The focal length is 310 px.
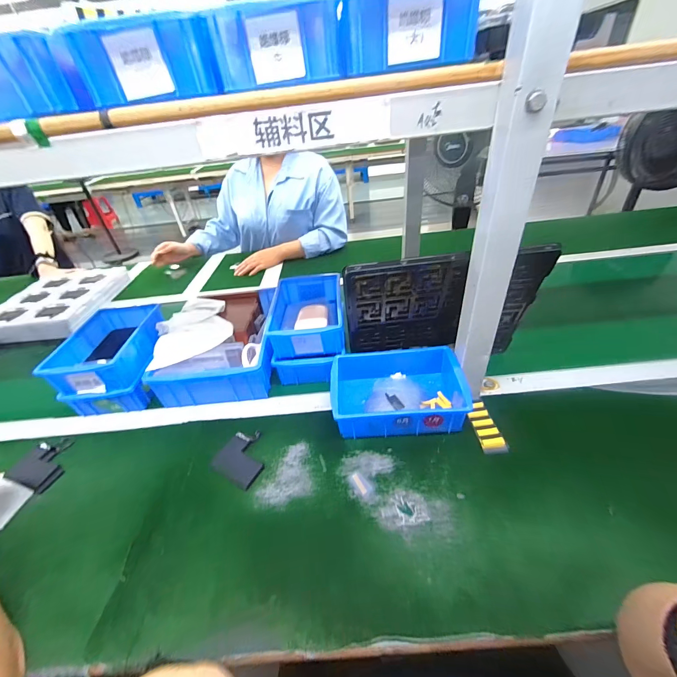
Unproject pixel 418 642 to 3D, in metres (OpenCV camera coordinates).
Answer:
(0.077, 0.291, 0.301)

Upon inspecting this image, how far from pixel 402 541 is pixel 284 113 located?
0.487 meters

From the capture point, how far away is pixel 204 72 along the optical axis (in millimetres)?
314

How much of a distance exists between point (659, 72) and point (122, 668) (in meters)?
1.932

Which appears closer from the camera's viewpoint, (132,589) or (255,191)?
(132,589)

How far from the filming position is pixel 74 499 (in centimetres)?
45.1

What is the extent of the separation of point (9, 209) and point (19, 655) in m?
1.689

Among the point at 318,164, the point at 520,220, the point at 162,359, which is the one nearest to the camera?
the point at 520,220

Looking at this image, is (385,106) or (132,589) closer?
(385,106)

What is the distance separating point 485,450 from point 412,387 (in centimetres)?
14.4

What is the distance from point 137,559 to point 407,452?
36.8 cm

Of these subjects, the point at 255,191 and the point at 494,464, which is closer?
the point at 494,464

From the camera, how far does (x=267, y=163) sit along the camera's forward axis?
1.073m

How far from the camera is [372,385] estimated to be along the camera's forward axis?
0.550 metres

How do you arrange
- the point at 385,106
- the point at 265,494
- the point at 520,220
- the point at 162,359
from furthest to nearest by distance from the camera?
the point at 162,359 > the point at 265,494 > the point at 520,220 > the point at 385,106

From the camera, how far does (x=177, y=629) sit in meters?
0.327

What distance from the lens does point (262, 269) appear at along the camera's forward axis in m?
1.021

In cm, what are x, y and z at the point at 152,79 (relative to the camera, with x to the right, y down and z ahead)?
(-18.6, -25.8, 31.3)

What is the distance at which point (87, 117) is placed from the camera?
1.104ft

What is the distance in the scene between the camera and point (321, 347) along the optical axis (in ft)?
1.802

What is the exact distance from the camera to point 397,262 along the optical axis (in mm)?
430

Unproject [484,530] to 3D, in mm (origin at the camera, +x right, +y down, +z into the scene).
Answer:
(172, 225, 370)

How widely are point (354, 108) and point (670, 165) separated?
1339 mm
